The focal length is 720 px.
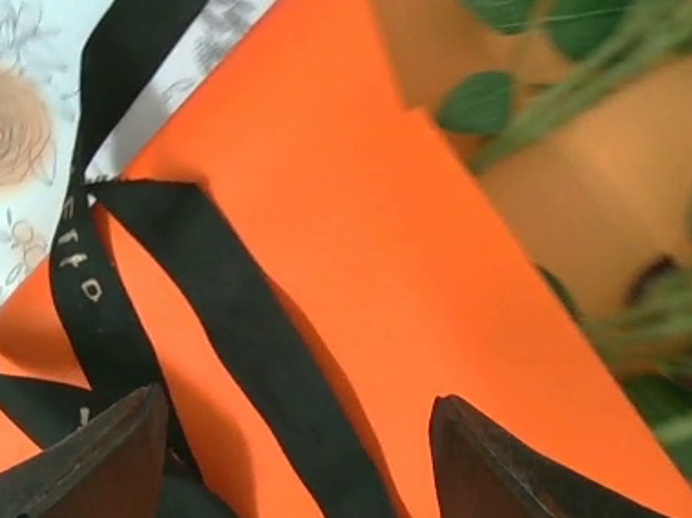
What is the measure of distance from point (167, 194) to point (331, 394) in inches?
3.03

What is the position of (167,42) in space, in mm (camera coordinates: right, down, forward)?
(-62, -74, 248)

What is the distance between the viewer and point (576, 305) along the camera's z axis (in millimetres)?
247

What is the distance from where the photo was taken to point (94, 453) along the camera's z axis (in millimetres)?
102

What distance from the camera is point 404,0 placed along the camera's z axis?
216 mm

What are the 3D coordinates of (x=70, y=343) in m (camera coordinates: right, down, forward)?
(-0.088, 0.027, 0.223)

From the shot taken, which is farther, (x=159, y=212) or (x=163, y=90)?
(x=163, y=90)

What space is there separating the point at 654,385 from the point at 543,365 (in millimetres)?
52

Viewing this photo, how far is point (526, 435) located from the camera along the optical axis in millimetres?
206

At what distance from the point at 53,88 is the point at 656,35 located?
197 mm

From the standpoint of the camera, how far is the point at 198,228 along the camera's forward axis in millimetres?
212

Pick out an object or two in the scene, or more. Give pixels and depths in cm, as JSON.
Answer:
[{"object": "ribbon", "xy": [263, 354], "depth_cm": 21.6}]

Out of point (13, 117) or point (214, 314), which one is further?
point (13, 117)

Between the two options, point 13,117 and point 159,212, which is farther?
point 13,117

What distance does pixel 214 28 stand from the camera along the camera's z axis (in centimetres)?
24.8

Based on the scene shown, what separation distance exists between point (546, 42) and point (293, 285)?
0.109m

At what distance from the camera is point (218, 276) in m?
0.213

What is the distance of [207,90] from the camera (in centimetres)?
21.8
